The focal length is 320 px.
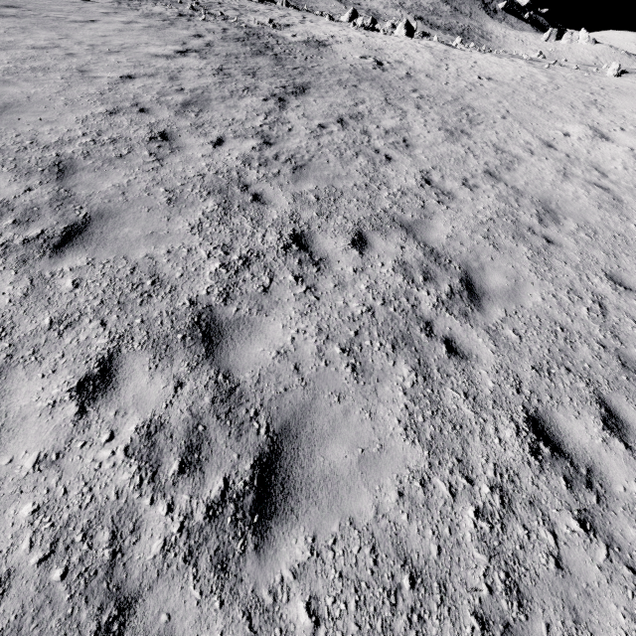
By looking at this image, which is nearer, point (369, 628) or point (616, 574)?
point (369, 628)

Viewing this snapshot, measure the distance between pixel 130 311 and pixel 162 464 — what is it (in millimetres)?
1831

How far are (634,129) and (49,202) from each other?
18181mm

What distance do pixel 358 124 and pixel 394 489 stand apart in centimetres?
962

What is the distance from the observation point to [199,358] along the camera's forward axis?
11.4ft

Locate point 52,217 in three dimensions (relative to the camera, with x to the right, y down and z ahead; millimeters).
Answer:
(-3706, -1406, 4434)

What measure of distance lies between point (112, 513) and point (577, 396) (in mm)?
5170

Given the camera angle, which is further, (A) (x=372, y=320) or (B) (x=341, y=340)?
(A) (x=372, y=320)

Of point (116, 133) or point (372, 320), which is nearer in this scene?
point (372, 320)

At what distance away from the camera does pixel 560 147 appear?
10.3 m

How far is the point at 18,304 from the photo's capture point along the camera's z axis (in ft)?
11.5

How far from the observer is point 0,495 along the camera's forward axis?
2.45 m

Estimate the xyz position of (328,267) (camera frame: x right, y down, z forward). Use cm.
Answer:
(16, -75, 478)

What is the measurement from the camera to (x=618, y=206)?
791 centimetres

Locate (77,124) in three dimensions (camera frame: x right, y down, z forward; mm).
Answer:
(-4707, -3775, 6211)

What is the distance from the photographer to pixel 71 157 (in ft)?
17.9

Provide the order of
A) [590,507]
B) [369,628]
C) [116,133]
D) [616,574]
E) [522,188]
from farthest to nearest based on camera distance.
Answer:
1. [522,188]
2. [116,133]
3. [590,507]
4. [616,574]
5. [369,628]

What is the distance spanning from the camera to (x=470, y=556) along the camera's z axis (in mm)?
2783

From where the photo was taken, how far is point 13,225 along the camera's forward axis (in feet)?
13.8

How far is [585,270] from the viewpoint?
592 centimetres

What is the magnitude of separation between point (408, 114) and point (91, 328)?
11.4 m

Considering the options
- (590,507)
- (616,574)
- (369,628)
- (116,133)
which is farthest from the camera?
(116,133)

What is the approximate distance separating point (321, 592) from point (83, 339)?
327 cm
